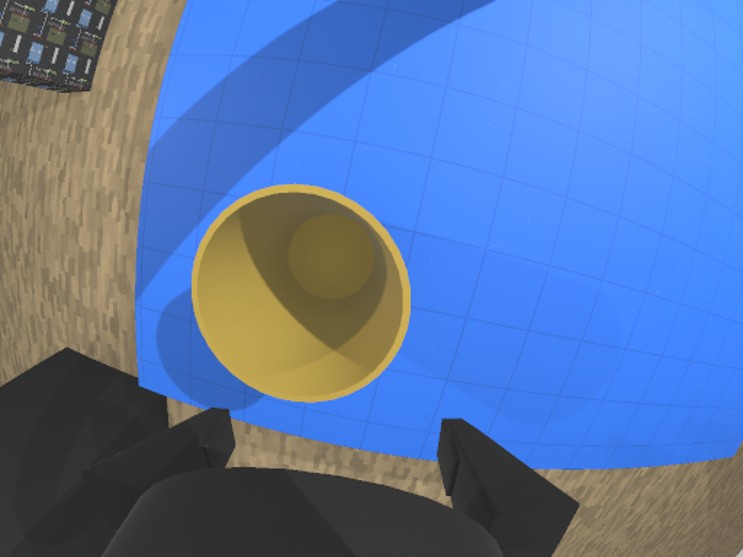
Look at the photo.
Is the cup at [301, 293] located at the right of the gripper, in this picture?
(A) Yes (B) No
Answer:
B
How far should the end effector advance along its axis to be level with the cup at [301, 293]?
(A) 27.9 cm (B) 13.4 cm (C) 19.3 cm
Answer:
B
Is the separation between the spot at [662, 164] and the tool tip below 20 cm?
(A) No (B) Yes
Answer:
A
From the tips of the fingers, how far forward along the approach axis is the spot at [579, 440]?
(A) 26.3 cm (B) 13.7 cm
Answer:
B
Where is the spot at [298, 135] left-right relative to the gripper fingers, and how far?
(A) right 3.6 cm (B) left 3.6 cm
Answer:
B
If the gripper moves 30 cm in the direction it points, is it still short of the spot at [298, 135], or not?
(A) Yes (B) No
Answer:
B
